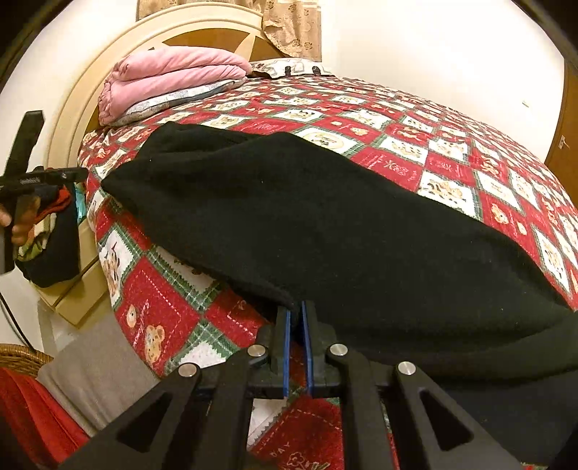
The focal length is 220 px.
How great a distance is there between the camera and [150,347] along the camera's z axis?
13.5 centimetres

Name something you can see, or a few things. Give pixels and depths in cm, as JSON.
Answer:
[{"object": "bed", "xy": [448, 159], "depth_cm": 27.9}]

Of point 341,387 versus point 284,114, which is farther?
point 284,114

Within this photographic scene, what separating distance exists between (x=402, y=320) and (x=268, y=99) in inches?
22.25

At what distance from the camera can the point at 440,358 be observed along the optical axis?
9.7cm

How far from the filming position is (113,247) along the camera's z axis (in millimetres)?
188

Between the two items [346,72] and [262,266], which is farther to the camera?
[346,72]

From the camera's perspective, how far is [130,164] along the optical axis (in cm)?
20.5

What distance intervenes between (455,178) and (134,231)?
40.2cm

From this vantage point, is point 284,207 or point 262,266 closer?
point 262,266

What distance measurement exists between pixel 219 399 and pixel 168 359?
0.106 meters

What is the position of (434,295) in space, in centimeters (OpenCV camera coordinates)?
(9.1, 3.0, 11.8)

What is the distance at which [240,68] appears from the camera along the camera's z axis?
64.5 centimetres

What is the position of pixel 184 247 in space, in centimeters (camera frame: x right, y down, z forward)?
(-7.6, -0.1, 14.5)

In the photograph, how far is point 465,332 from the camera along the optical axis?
0.330 ft

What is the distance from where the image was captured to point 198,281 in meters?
0.149

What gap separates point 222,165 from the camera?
0.180 m

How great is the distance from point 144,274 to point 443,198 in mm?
305
